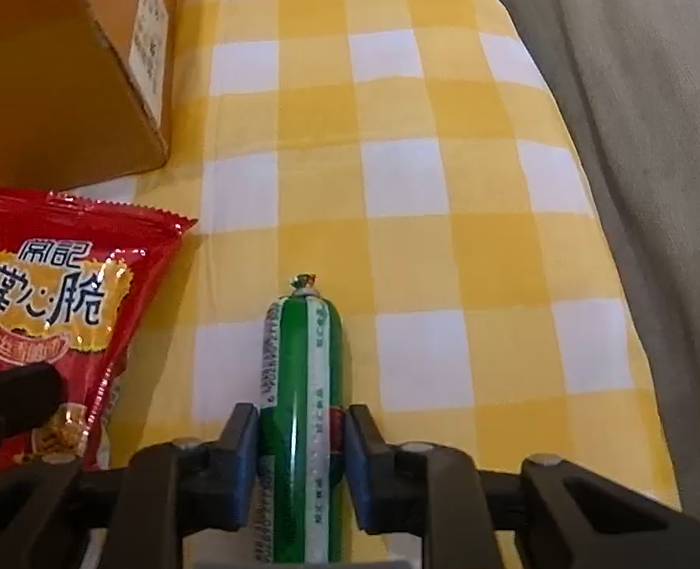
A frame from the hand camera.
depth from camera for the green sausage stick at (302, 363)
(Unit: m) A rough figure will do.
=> 0.14 metres or so.
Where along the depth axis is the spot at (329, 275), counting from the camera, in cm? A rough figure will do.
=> It's roughly 19 centimetres from the lens.
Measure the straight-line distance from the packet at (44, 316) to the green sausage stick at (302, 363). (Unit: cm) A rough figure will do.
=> It comes to 8 centimetres.
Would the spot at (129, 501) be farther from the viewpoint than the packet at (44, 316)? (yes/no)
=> No.
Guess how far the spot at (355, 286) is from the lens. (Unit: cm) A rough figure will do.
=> The camera is 18 centimetres from the spot at (355, 286).
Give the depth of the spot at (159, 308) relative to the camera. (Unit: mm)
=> 184 millimetres, roughly.
